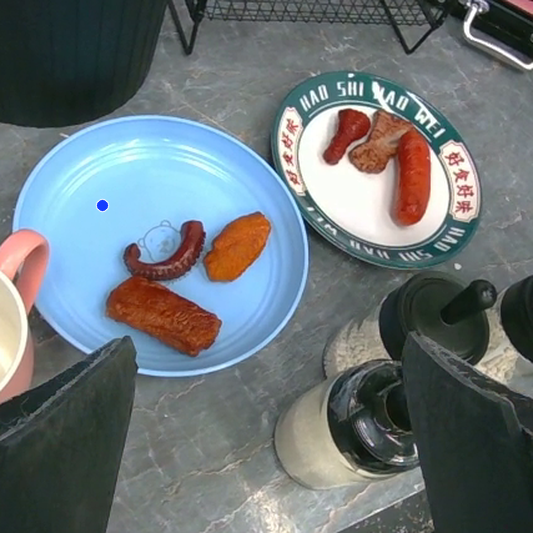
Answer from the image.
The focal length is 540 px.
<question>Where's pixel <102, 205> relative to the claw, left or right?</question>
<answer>left</answer>
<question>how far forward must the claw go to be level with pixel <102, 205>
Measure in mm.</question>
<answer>206</answer>
